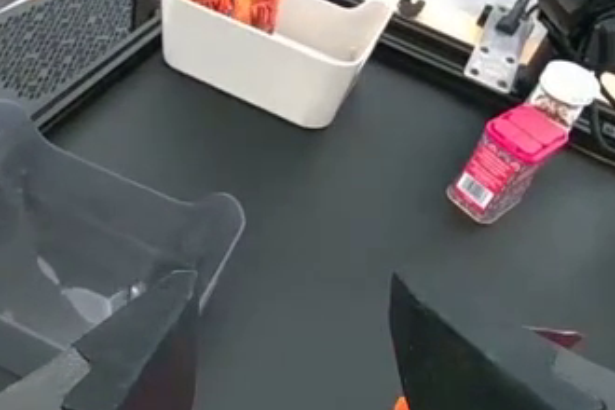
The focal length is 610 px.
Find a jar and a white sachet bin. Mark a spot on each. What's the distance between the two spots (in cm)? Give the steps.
Jar: pixel (563, 94), depth ≈ 49.9 cm
White sachet bin: pixel (287, 71), depth ≈ 52.3 cm
Difference in the image plane ≈ 22.9 cm
Depth difference = 52.3 - 49.9 = 2.4 cm
Straight-line distance = sqrt(difference in the image plane^2 + depth difference^2) = sqrt(22.9^2 + 2.4^2) = 23.0 cm
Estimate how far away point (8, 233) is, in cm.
43.2
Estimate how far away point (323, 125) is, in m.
0.564
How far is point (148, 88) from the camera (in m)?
0.566
